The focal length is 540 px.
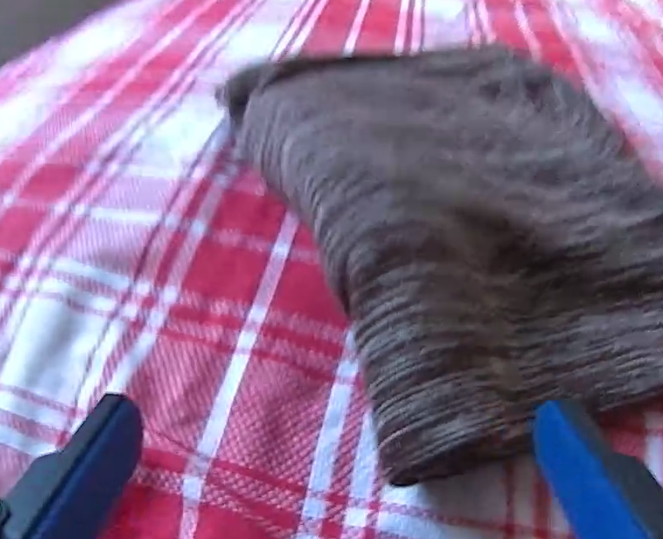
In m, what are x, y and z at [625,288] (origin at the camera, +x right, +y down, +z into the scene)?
(0.123, 0.008, 0.198)

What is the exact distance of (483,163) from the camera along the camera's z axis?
228 mm

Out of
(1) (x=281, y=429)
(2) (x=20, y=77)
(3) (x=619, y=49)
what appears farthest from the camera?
(3) (x=619, y=49)

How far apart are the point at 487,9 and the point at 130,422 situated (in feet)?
1.820

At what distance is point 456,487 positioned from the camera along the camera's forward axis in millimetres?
164

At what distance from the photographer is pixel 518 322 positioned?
0.622 ft

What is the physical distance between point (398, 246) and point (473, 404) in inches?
2.09

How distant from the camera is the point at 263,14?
18.73 inches

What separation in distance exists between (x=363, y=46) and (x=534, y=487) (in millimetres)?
370

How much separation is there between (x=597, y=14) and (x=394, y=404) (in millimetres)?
588

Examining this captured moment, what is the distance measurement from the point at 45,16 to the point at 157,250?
4.512ft

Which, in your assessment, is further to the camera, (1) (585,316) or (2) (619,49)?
(2) (619,49)

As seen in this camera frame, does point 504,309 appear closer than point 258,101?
Yes

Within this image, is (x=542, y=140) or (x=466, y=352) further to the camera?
(x=542, y=140)

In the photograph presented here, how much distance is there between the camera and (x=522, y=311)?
0.191m

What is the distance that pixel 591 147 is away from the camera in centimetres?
24.0

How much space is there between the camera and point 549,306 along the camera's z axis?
7.67 inches

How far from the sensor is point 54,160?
0.289m

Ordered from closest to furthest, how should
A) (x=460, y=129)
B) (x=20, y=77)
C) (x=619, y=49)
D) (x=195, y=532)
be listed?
1. (x=195, y=532)
2. (x=460, y=129)
3. (x=20, y=77)
4. (x=619, y=49)

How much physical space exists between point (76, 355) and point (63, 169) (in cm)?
13.9

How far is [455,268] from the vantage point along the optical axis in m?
0.168

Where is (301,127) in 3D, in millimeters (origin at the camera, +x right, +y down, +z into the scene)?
(-13, -61, 223)

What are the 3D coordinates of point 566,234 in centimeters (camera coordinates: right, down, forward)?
(9.6, -1.4, 20.3)
